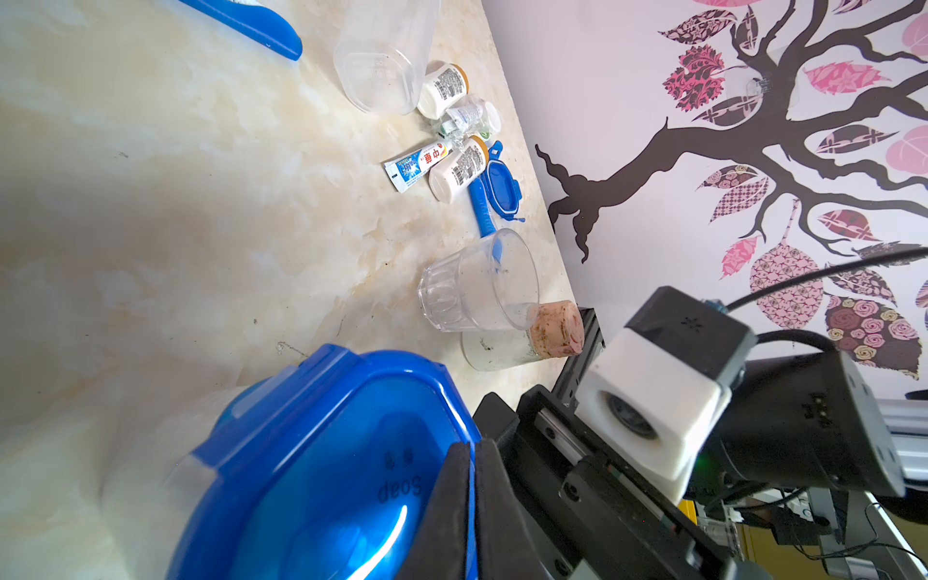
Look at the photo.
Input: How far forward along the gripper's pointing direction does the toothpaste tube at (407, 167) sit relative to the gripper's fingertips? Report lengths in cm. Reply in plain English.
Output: Along the gripper's pointing direction, the toothpaste tube at (407, 167) lies ahead of the fingertips by 27.4 centimeters.
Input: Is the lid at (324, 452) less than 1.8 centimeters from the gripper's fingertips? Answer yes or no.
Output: No
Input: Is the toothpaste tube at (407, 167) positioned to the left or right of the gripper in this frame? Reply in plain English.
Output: Relative to my fingers, the toothpaste tube at (407, 167) is on my left.
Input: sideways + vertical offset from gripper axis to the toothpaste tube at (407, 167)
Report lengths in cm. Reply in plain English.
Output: Aligning the claw with the toothpaste tube at (407, 167) in the tool frame takes 6.0 centimeters left and 3.4 centimeters up.
